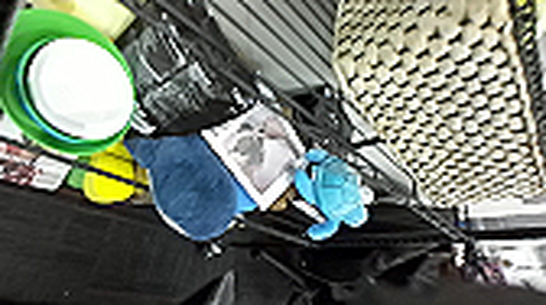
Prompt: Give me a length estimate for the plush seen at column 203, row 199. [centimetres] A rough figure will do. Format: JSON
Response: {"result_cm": 24}

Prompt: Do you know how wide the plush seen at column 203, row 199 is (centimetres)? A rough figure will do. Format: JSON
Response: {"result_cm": 13}

